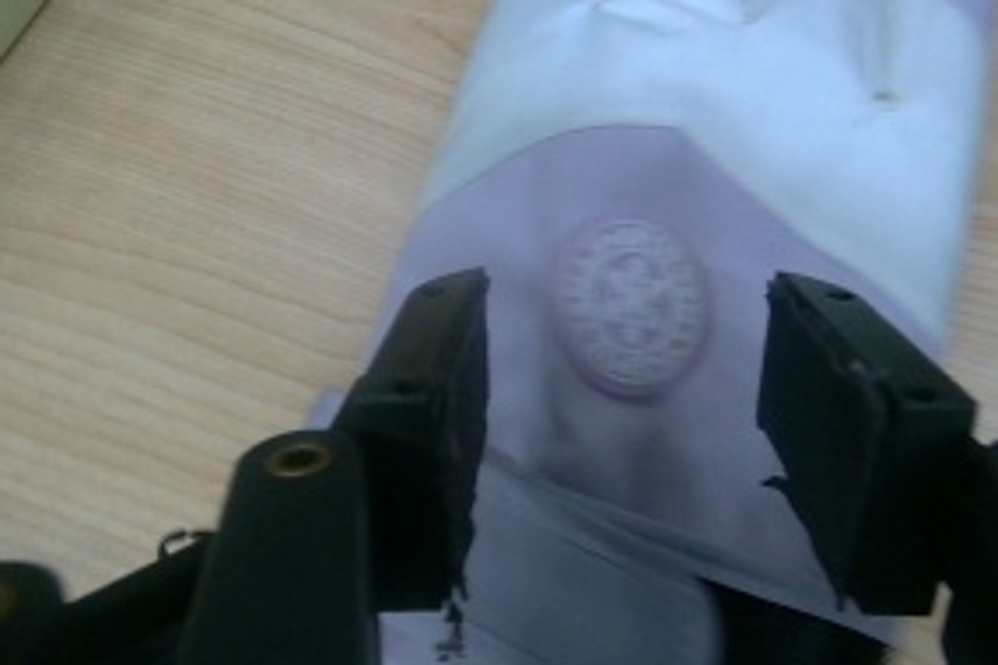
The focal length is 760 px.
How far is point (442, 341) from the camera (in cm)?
8.4
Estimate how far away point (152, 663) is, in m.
0.06
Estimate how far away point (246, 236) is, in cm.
21.3
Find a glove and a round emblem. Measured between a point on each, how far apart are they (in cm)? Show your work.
Glove: pixel (719, 117), depth ≈ 13.6 cm
Round emblem: pixel (628, 281), depth ≈ 12.4 cm
Offset across the image ≈ 3.4 cm
Depth offset = 13.6 - 12.4 = 1.2 cm
Total distance = √(offset across the image² + depth offset²) = √(3.4² + 1.2²) = 3.6 cm
